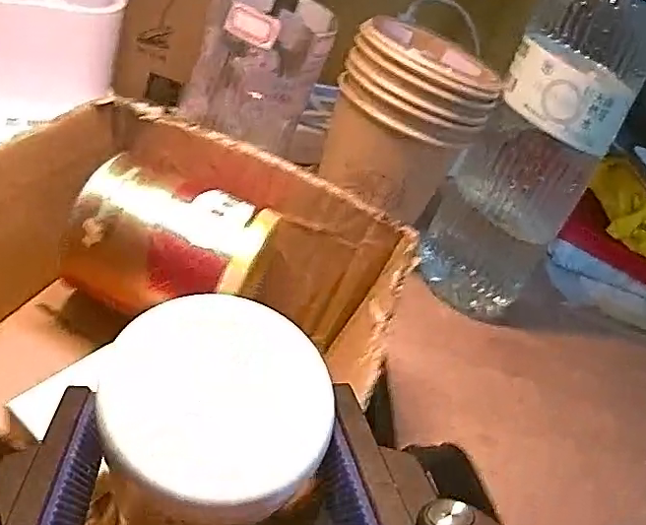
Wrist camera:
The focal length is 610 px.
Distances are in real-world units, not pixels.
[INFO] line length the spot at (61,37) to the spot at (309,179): 158 mm.
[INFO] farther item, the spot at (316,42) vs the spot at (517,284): The spot at (517,284).
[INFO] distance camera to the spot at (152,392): 106 mm.
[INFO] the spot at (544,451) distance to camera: 262 mm.
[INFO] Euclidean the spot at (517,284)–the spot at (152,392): 256 mm.
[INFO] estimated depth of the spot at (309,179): 218 mm.
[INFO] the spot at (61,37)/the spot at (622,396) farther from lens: The spot at (622,396).
